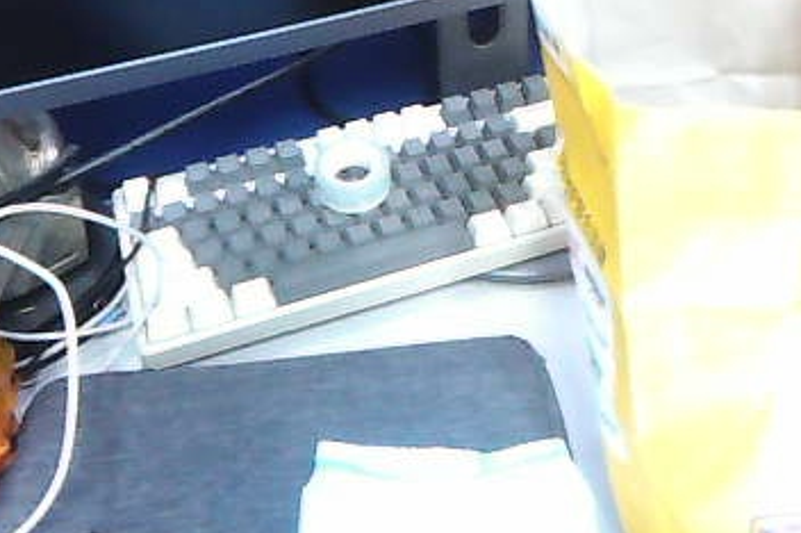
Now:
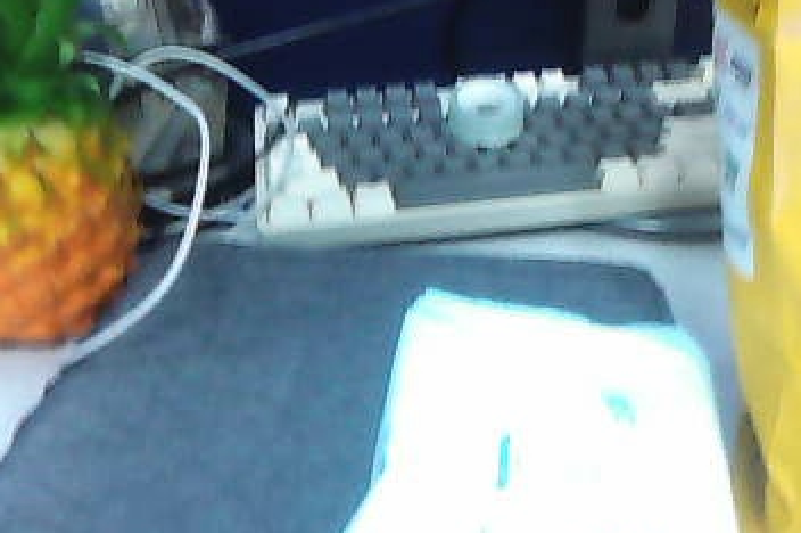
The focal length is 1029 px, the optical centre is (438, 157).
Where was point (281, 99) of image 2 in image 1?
[139, 183]
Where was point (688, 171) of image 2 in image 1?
[555, 216]
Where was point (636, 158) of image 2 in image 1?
[504, 208]
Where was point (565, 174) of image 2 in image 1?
[438, 236]
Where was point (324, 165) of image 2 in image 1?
[196, 263]
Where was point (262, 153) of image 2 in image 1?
[130, 258]
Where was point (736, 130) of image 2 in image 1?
[595, 335]
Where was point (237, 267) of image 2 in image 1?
[126, 410]
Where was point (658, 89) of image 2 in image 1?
[519, 114]
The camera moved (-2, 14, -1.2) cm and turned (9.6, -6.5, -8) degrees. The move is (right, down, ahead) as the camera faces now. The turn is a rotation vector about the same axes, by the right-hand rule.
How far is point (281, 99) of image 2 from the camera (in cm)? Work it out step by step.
In image 1: (139, 183)
Lens distortion: small
Corrected for the turn = (139, 183) rotated by (-9.6, 6.5, 8) degrees = (246, 321)
Parallax in y = 321 - 99 = 222 px
Pixels from centre = 321 - 157 = 164 px
Depth = (focal length · move down - pixels from centre · move ahead) / parallax = (1029 · 14 - 164 · (-1.2)) / 222 = (14406 - (-196.8)) / 222 = 14602.8 / 222 = 65.8 cm
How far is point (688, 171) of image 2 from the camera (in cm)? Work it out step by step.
In image 1: (555, 216)
Lens distortion: small
Corrected for the turn = (555, 216) rotated by (-9.6, 6.5, 8) degrees = (658, 420)
Parallax in y = 420 - 171 = 249 px
Pixels from centre = 420 - 157 = 263 px
Depth = (focal length · move down - pixels from centre · move ahead) / parallax = (1029 · 14 - 263 · (-1.2)) / 249 = (14406 - (-315.6)) / 249 = 14721.6 / 249 = 59.1 cm
